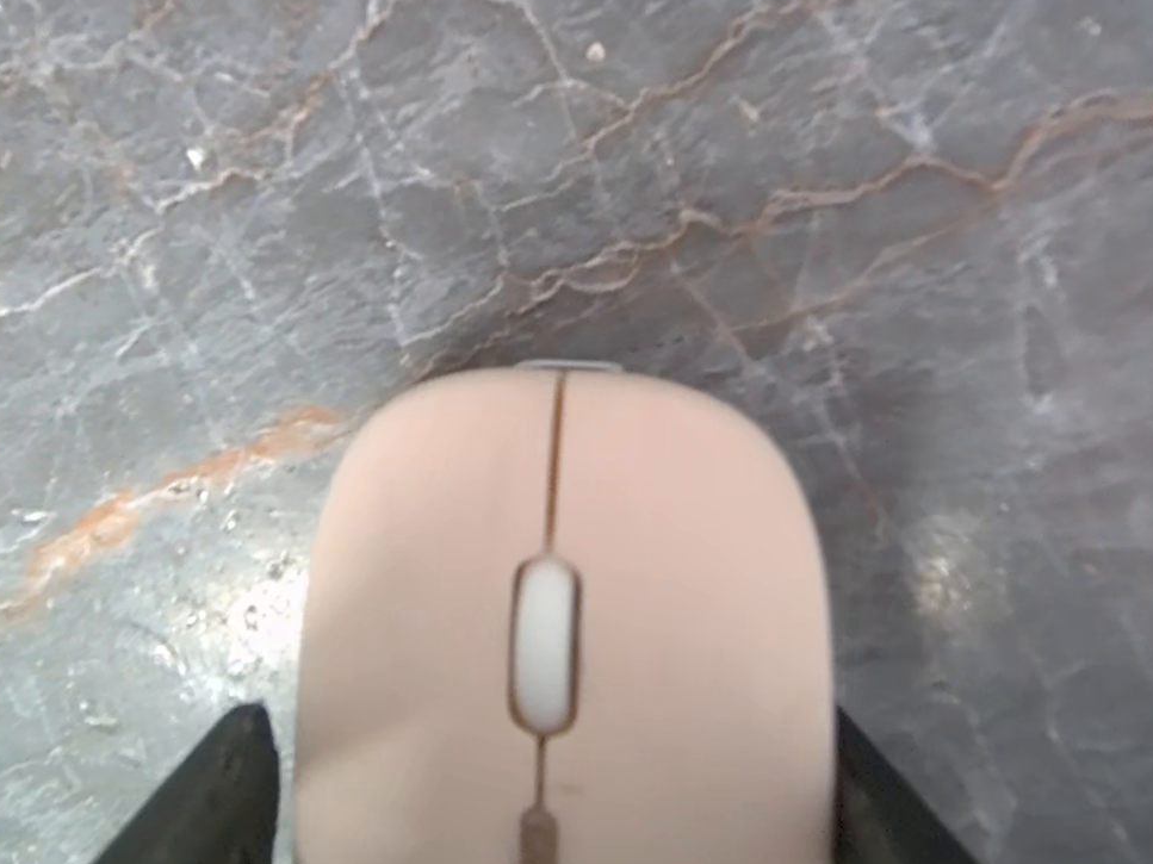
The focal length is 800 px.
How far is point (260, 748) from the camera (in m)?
0.092
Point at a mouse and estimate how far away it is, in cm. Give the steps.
Location: (522, 529)
Edges: (297, 707), (835, 707)
Apparent span = 835 - 297 = 538 px
Real span ≈ 5.0 cm
Depth = focal length · real span / apparent span = 800 · 5.0 / 538 = 7.4 cm
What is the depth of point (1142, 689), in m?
0.091
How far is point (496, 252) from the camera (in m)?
0.099
